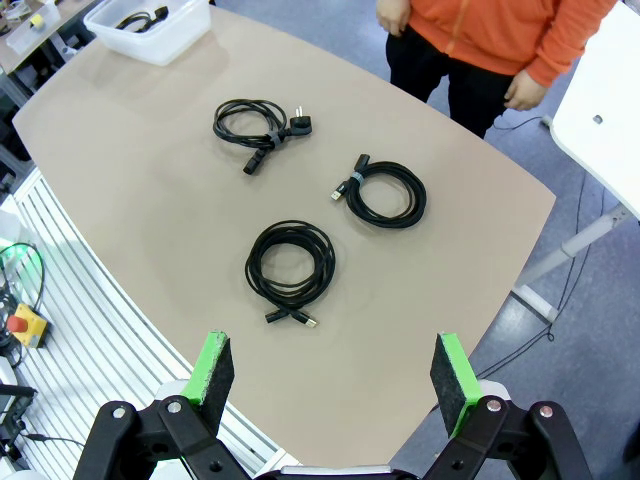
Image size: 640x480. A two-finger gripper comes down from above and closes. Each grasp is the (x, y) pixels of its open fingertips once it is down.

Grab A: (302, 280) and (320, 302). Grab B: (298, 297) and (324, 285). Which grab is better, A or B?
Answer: A

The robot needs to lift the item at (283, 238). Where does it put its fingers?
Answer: [[302, 264], [320, 318]]

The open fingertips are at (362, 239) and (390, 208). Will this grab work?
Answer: Yes

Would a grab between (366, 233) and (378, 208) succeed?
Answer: Yes

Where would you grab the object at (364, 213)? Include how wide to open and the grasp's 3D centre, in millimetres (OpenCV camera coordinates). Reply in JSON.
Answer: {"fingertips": [[333, 183], [367, 191]], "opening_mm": 56, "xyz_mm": [48, -96, 564]}

